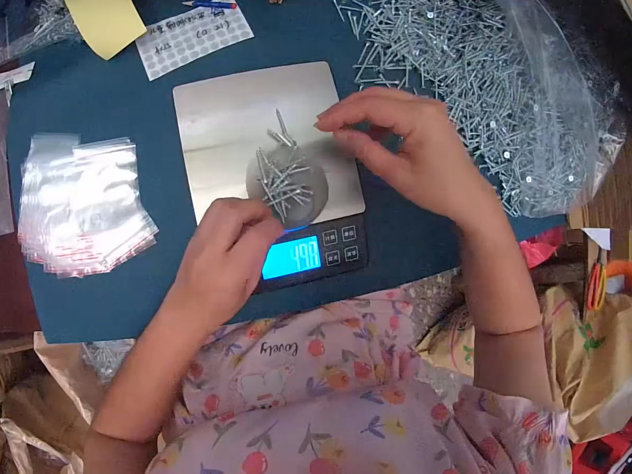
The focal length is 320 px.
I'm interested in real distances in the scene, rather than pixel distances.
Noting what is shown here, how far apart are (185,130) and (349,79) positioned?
19.0 cm

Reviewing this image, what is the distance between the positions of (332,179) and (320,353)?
0.188 m

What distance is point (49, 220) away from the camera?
262 mm

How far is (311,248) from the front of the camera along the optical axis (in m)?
0.323

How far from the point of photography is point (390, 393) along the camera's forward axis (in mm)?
270

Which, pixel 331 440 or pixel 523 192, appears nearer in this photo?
pixel 331 440

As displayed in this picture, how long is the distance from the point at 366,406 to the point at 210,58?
1.239 feet

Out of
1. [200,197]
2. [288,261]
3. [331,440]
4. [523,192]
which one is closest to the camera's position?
[331,440]

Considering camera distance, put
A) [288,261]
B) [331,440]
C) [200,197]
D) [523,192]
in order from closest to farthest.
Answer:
1. [331,440]
2. [200,197]
3. [288,261]
4. [523,192]

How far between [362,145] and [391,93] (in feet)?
0.142

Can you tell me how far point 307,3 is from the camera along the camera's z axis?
32.2 cm

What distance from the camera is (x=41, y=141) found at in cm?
25.4

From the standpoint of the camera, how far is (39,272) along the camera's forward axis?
264mm

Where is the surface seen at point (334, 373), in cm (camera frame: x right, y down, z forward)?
(2.3, 14.4, 32.2)

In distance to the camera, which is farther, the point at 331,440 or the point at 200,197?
the point at 200,197

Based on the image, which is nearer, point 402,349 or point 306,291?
point 306,291

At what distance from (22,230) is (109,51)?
0.754 ft

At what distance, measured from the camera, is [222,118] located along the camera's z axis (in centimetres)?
27.6

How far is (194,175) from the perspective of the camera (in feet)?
0.898

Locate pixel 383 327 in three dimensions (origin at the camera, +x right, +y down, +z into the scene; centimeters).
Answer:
(8.8, 11.4, 39.7)

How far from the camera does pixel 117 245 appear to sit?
0.940 ft

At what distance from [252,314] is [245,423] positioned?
5.24 inches

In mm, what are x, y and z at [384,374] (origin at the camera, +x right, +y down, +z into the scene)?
(81, 154, 336)
